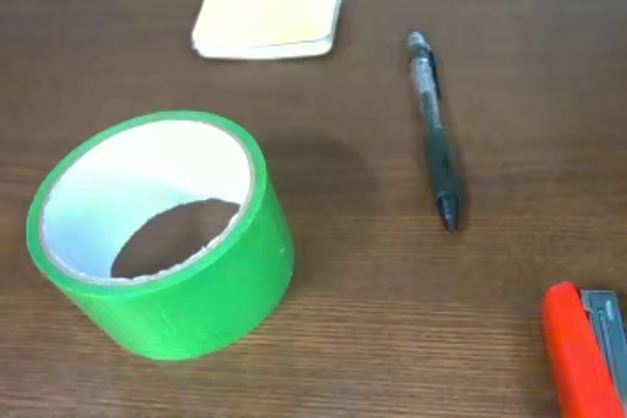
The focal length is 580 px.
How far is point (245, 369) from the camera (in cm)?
22.3
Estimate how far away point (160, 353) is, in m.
0.223
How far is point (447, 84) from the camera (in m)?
0.309
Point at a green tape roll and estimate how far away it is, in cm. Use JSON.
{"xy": [172, 160], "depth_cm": 24.6}
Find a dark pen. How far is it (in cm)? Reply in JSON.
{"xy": [425, 77], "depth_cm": 30.3}
